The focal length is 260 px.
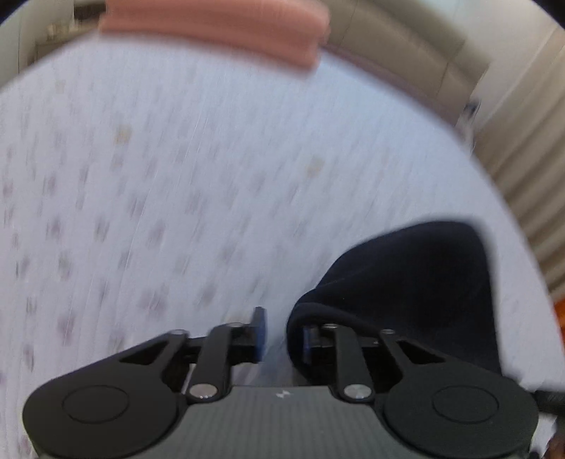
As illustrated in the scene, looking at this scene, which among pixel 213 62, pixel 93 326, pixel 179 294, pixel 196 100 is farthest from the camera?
pixel 213 62

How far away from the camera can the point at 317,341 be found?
103mm

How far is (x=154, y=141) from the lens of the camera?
23.4 centimetres

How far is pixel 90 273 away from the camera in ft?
0.471

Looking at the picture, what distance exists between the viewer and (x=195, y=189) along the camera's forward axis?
0.726 ft

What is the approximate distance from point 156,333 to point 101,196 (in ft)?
0.408

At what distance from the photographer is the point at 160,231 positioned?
0.609 feet

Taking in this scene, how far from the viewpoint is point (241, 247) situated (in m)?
0.208

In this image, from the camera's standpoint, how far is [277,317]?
186 mm

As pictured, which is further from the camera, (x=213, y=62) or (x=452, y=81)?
(x=452, y=81)

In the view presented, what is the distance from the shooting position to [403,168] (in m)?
0.455

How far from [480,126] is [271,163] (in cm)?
223.3

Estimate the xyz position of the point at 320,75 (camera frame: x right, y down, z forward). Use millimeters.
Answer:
(91, -519, 642)

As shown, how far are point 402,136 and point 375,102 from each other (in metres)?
0.207

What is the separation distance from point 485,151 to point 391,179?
6.165 feet

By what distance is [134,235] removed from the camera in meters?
0.173

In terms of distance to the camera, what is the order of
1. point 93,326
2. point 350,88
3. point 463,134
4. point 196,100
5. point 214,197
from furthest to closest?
point 463,134
point 350,88
point 196,100
point 214,197
point 93,326

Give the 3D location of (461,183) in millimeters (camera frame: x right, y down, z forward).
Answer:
(495, -203, 629)

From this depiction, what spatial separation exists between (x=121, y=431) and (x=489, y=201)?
1.034 metres

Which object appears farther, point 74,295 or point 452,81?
point 452,81

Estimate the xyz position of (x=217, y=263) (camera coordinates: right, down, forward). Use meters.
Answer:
(-0.052, 0.006, 0.192)

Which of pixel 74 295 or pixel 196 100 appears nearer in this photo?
pixel 74 295

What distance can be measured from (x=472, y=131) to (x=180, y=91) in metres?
2.201
